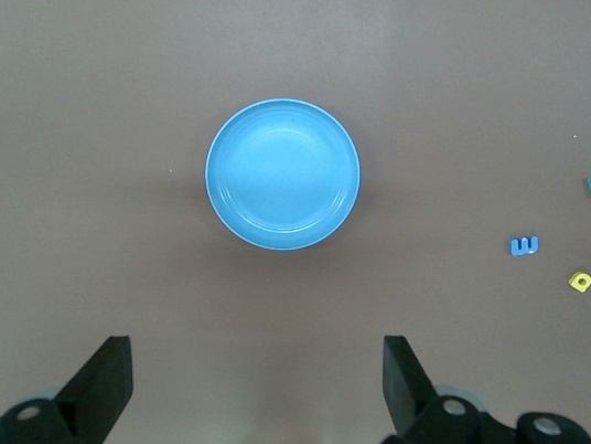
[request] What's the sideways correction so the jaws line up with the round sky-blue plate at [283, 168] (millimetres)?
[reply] 7 mm right.
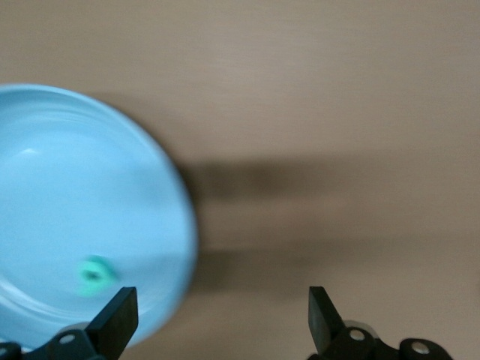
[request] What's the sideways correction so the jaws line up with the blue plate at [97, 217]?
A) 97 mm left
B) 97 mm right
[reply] A) 97 mm left
